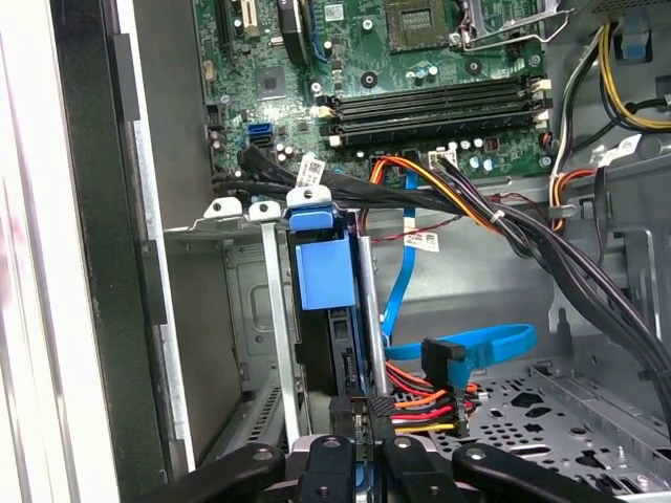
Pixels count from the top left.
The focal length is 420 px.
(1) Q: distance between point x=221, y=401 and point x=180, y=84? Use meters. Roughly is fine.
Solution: 0.20 meters
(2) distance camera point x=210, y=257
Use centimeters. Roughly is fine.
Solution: 28 centimeters.
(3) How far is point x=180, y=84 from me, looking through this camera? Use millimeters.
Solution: 253 millimeters or so.
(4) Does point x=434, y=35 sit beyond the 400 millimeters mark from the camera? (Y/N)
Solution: N
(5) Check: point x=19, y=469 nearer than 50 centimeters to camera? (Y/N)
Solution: Y
